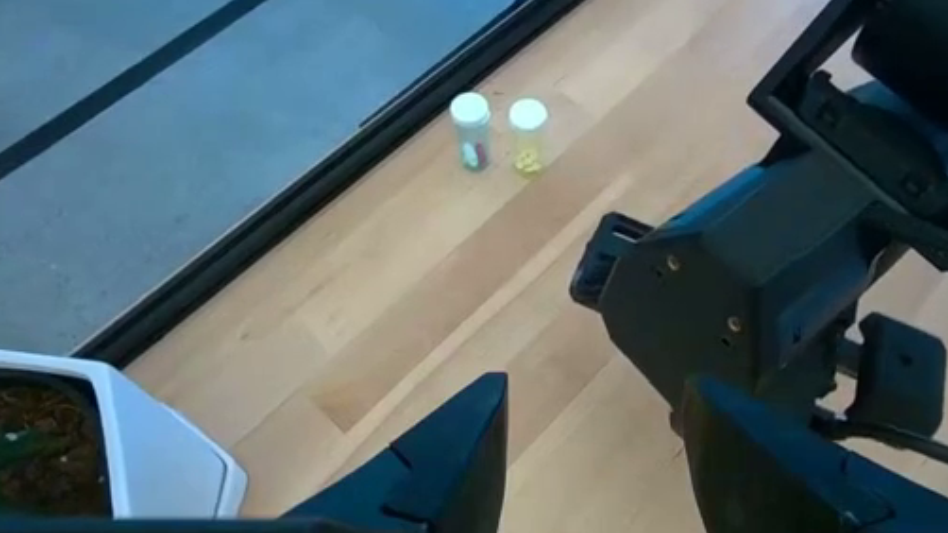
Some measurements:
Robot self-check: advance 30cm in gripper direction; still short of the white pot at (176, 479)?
no
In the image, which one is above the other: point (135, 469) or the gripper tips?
the gripper tips
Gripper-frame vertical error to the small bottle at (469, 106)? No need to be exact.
up 4cm
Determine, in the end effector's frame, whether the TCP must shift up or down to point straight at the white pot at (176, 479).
down
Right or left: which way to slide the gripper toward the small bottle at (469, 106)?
left
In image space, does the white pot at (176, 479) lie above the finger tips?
no
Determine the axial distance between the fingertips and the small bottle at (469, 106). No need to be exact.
36cm
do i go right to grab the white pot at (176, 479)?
no
